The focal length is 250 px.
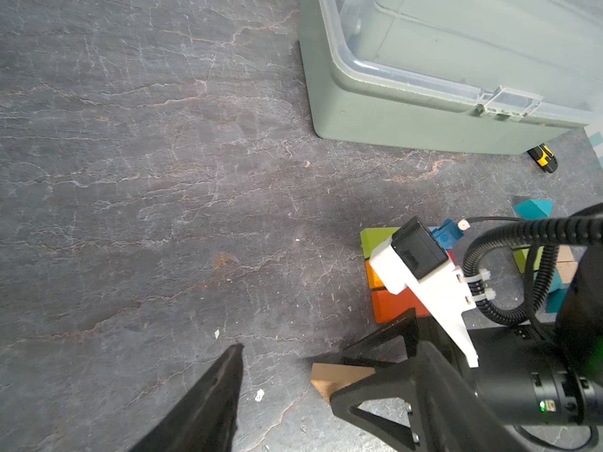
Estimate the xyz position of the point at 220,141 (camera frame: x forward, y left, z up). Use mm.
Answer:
(288, 86, 87)

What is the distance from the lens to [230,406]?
0.089 meters

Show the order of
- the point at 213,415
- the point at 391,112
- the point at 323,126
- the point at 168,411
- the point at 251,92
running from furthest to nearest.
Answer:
the point at 251,92, the point at 323,126, the point at 391,112, the point at 168,411, the point at 213,415

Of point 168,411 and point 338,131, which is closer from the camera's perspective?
point 168,411

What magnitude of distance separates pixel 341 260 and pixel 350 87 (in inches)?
6.43

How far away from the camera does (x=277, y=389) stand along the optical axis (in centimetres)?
22.6

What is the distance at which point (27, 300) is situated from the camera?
0.209 meters

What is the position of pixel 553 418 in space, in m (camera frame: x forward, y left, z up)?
(0.141, -0.154, -0.110)

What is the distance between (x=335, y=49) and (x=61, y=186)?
0.258m

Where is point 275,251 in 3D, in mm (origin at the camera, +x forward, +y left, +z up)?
(264, 25, -24)

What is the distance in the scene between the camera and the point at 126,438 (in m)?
0.197

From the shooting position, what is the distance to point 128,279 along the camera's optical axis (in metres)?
0.227

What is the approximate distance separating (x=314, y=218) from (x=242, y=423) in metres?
0.183

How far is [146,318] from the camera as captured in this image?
0.222 metres

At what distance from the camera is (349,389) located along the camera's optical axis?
19.7 cm

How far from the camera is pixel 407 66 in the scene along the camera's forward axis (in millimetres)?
233

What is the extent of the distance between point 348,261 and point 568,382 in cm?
18.5

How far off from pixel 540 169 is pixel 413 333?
472 mm

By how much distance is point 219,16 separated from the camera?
347mm

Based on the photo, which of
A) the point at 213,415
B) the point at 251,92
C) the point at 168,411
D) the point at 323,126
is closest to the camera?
the point at 213,415

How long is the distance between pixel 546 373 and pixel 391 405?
141 millimetres

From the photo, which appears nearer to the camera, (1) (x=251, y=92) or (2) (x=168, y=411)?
(2) (x=168, y=411)

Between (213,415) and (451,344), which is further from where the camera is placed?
(451,344)
